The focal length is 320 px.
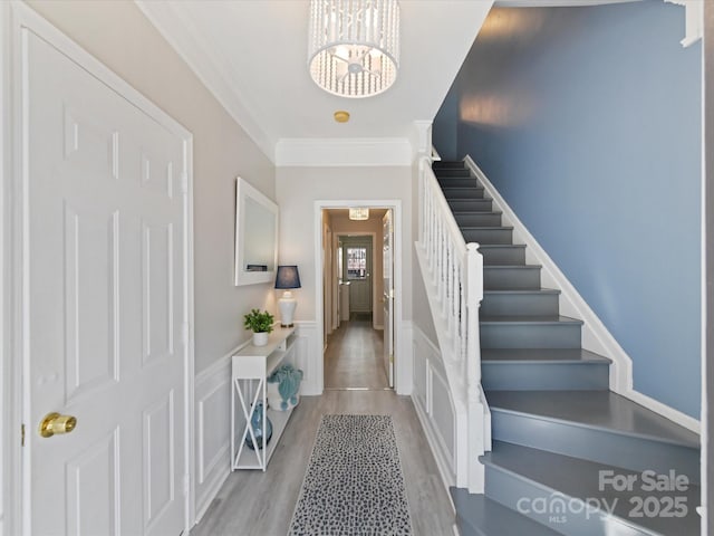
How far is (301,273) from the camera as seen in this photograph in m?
3.39

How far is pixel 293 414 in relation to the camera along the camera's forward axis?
115 inches

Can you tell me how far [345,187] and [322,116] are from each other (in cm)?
80

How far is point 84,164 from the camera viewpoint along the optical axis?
1.04 meters

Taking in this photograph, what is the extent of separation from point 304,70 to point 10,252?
1791 millimetres

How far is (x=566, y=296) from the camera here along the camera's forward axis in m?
2.35

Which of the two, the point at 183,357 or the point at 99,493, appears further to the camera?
the point at 183,357

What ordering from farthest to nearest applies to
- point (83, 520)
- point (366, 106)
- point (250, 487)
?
point (366, 106), point (250, 487), point (83, 520)

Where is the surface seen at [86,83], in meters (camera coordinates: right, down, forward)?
(-0.89, -0.61, 1.05)

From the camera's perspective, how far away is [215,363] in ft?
6.42

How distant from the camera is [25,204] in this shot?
2.80 feet

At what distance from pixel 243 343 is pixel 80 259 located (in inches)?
57.6

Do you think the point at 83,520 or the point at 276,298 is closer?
the point at 83,520

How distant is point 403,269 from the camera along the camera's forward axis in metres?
3.36

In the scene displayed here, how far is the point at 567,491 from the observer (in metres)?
1.37

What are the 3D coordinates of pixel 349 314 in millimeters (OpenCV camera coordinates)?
(-196, 1253, 8648)

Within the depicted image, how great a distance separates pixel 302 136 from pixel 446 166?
80.4 inches

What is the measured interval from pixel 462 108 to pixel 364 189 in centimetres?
232

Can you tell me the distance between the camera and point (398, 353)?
333 cm

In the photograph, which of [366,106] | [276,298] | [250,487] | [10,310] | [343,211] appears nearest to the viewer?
[10,310]

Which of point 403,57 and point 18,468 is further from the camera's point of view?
point 403,57

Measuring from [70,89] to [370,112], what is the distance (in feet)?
6.61

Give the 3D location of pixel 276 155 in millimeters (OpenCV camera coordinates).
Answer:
(-839, -1163, 3312)
